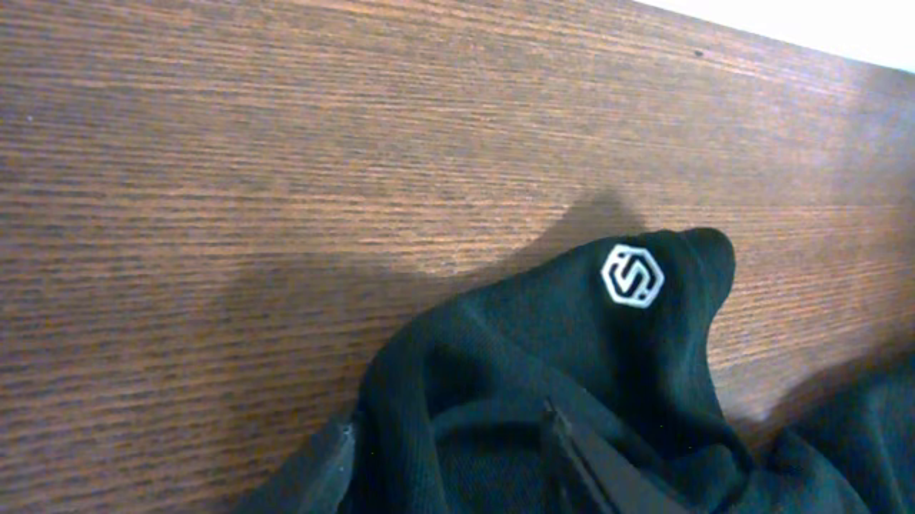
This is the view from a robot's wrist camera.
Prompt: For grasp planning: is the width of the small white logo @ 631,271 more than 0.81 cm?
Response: Yes.

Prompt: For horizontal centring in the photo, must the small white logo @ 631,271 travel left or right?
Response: left

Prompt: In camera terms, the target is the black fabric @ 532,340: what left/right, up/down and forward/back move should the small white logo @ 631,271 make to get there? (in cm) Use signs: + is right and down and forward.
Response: [-3.0, 1.8, -0.9]

